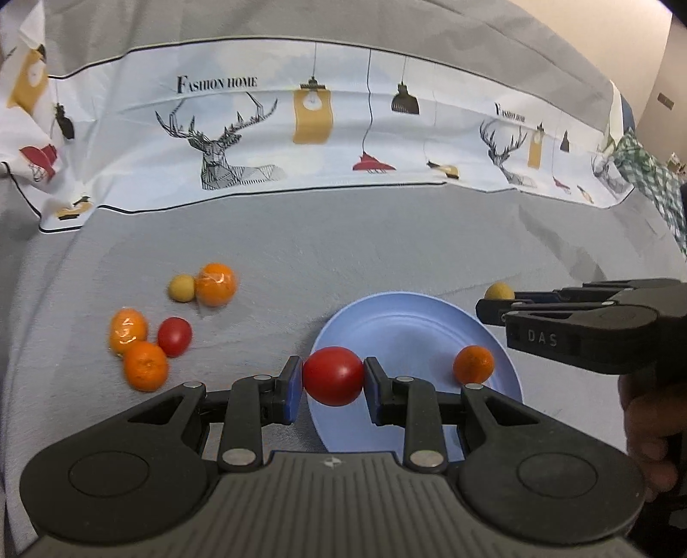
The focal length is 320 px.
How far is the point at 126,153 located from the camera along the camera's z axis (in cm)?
38.2

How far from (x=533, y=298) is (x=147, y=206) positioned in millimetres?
430

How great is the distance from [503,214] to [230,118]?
47.9cm

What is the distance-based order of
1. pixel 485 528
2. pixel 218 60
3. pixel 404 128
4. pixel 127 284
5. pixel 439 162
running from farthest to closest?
1. pixel 439 162
2. pixel 404 128
3. pixel 218 60
4. pixel 127 284
5. pixel 485 528

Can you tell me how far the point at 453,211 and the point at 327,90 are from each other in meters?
0.283

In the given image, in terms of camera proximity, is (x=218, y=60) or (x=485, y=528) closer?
(x=485, y=528)

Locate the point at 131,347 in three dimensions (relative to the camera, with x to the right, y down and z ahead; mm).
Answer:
(-160, 47, 210)

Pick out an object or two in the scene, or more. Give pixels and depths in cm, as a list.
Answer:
- smaller red tomato (174, 336): 23.3 cm
- round red tomato (332, 376): 13.9 cm
- pale blue round plate (408, 317): 30.7 cm
- grey cloth cover (343, 266): 35.0 cm

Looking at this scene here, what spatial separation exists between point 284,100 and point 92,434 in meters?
0.512

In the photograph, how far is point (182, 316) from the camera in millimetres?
269

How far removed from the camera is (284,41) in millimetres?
382

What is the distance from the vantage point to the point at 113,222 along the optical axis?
0.310 m

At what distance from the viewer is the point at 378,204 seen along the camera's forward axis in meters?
0.437

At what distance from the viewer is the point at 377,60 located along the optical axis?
1.465 feet

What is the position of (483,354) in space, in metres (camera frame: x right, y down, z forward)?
(0.131, 0.060, 0.260)

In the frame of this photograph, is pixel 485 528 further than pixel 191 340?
No

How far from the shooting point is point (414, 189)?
1.580 ft

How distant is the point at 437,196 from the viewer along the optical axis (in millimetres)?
483
